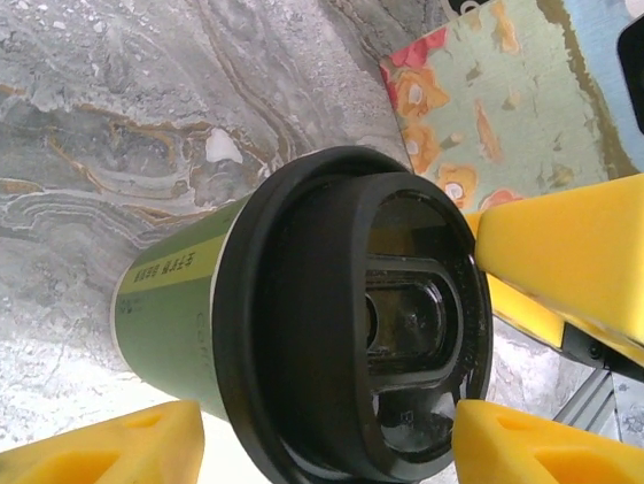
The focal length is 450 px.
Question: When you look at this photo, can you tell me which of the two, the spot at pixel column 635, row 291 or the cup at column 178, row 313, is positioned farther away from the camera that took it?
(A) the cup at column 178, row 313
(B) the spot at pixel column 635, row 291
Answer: A

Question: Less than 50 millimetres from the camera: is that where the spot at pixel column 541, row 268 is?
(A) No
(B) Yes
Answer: A

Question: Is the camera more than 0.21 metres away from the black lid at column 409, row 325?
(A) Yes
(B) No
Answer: B

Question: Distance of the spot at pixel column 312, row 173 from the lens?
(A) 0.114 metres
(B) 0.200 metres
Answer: A

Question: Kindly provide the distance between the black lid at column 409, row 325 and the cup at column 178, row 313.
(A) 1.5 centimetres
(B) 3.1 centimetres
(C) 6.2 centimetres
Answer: C

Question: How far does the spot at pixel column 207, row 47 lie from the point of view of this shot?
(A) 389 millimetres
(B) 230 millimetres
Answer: B

